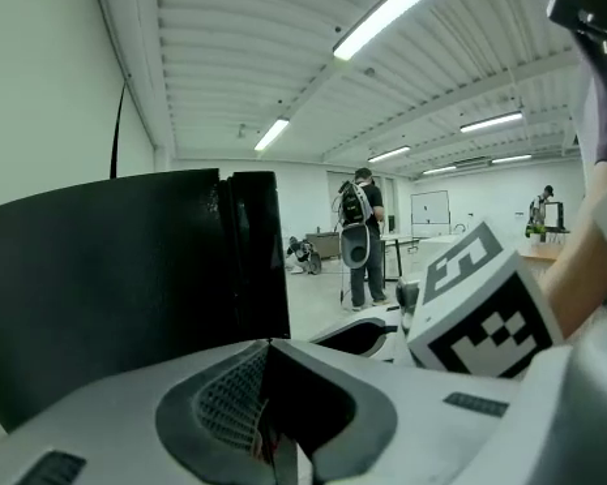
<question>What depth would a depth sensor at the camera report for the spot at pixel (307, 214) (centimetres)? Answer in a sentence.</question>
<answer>The distance between the lens and the spot at pixel (307, 214) is 518 cm.</answer>
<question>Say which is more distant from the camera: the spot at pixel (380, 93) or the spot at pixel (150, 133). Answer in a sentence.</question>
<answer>When the spot at pixel (380, 93) and the spot at pixel (150, 133) are compared by camera distance, the farther is the spot at pixel (380, 93).</answer>
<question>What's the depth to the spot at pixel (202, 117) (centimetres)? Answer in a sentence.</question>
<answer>The spot at pixel (202, 117) lies at roughly 266 cm from the camera.</answer>
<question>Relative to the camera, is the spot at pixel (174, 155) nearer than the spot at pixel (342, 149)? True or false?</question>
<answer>True</answer>
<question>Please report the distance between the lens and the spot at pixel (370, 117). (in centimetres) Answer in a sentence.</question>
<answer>The range from the camera to the spot at pixel (370, 117) is 344 cm.</answer>
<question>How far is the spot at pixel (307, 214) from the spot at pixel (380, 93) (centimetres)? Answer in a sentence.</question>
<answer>The direct distance between the spot at pixel (307, 214) and the spot at pixel (380, 93) works out to 321 cm.</answer>
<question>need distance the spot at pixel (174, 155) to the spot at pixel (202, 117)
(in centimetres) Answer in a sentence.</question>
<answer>The Euclidean distance from the spot at pixel (174, 155) to the spot at pixel (202, 117) measures 142 cm.</answer>
